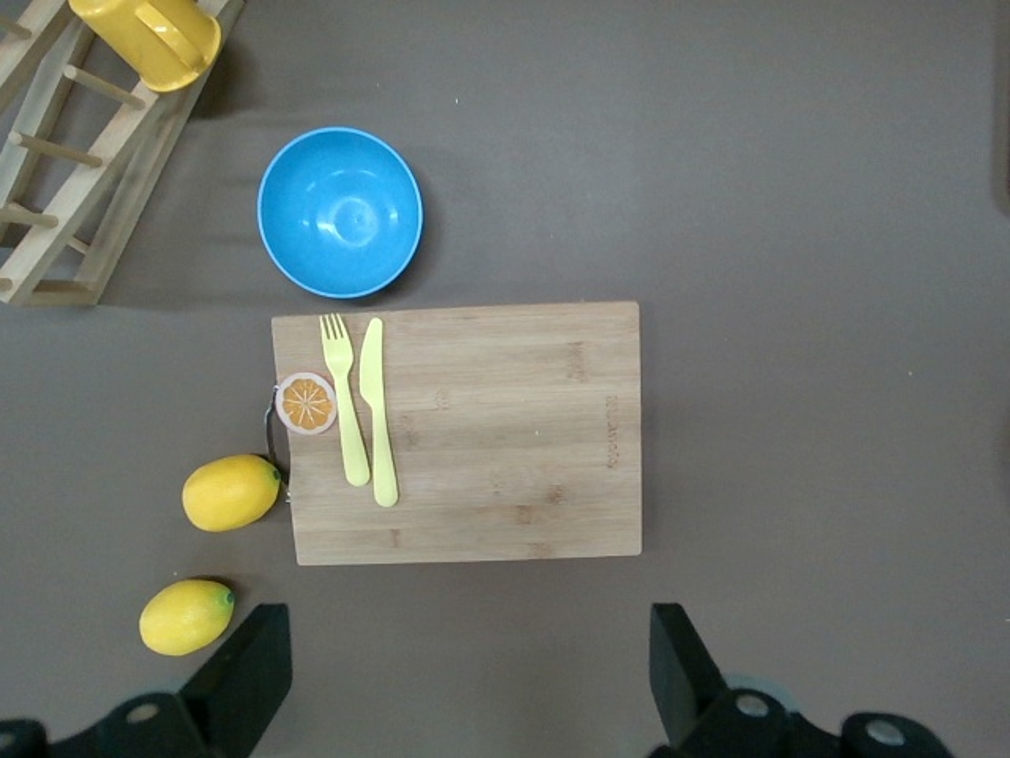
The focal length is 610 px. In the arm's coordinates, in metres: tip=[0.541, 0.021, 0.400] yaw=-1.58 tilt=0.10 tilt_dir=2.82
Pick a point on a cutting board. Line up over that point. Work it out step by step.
Cutting board: pixel (513, 401)
Going straight down, the gripper lands at: (512, 373)
Gap right in the picture ≈ 0.000 m
Gap up in the picture ≈ -0.026 m
Picture right, in the arm's axes = (cos(yaw), sin(yaw)) = (cos(-1.58), sin(-1.58)) = (-0.009, -1.000)
Picture up, in the arm's axes = (-sin(yaw), cos(yaw)) = (1.000, -0.009)
Move = gap right * picture right + gap up * picture up = 0.000 * (-0.009, -1.000) + (-0.026) * (1.000, -0.009) = (-0.026, 0.000) m
Target = tip + move = (0.541, 0.021) + (-0.026, 0.000) = (0.515, 0.021) m
Length of the move = sqrt((-0.026)^2 + 0.000^2) = 0.026 m
Lined up already (within 0.02 m)? 0.026 >= 0.02, so no
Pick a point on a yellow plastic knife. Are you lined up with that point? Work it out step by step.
Yellow plastic knife: pixel (384, 472)
Going straight down, the gripper lands at: (512, 373)
Gap right in the picture ≈ -0.120 m
Gap up in the picture ≈ -0.089 m
Picture right, in the arm's axes = (cos(yaw), sin(yaw)) = (cos(-1.58), sin(-1.58)) = (-0.009, -1.000)
Picture up, in the arm's axes = (-sin(yaw), cos(yaw)) = (1.000, -0.009)
Move = gap right * picture right + gap up * picture up = -0.120 * (-0.009, -1.000) + (-0.089) * (1.000, -0.009) = (-0.088, 0.121) m
Target = tip + move = (0.541, 0.021) + (-0.088, 0.121) = (0.453, 0.142) m
Length of the move = sqrt((-0.088)^2 + 0.121^2) = 0.150 m
Lined up (within 0.02 m)? 0.150 >= 0.02, so no
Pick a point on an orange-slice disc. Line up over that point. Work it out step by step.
Orange-slice disc: pixel (306, 398)
Going straight down, the gripper lands at: (512, 373)
Gap right in the picture ≈ -0.188 m
Gap up in the picture ≈ -0.019 m
Picture right, in the arm's axes = (cos(yaw), sin(yaw)) = (cos(-1.58), sin(-1.58)) = (-0.009, -1.000)
Picture up, in the arm's axes = (-sin(yaw), cos(yaw)) = (1.000, -0.009)
Move = gap right * picture right + gap up * picture up = -0.188 * (-0.009, -1.000) + (-0.019) * (1.000, -0.009) = (-0.017, 0.188) m
Target = tip + move = (0.541, 0.021) + (-0.017, 0.188) = (0.524, 0.209) m
Length of the move = sqrt((-0.017)^2 + 0.188^2) = 0.189 m
Lined up already (within 0.02 m)? 0.189 >= 0.02, so no
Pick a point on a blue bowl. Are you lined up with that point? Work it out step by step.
Blue bowl: pixel (338, 206)
Going straight down, the gripper lands at: (512, 373)
Gap right in the picture ≈ -0.149 m
Gap up in the picture ≈ 0.150 m
Picture right, in the arm's axes = (cos(yaw), sin(yaw)) = (cos(-1.58), sin(-1.58)) = (-0.009, -1.000)
Picture up, in the arm's axes = (-sin(yaw), cos(yaw)) = (1.000, -0.009)
Move = gap right * picture right + gap up * picture up = -0.149 * (-0.009, -1.000) + 0.150 * (1.000, -0.009) = (0.151, 0.148) m
Target = tip + move = (0.541, 0.021) + (0.151, 0.148) = (0.692, 0.169) m
Length of the move = sqrt(0.151^2 + 0.148^2) = 0.211 m
Lined up (within 0.02 m)? 0.211 >= 0.02, so no
